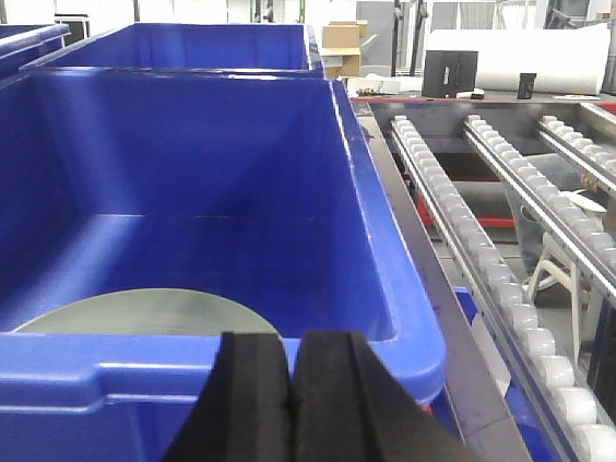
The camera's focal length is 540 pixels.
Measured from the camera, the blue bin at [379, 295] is 24 centimeters away.
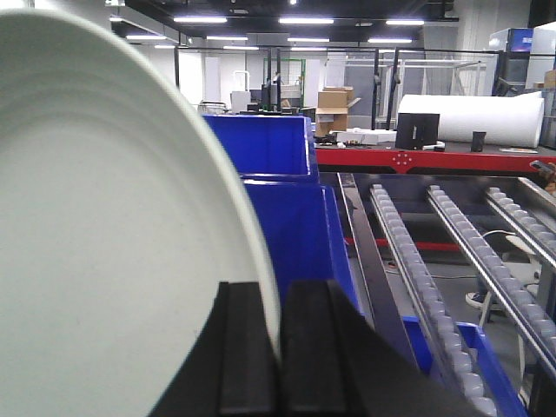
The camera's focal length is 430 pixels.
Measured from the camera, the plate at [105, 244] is 17 centimeters away.
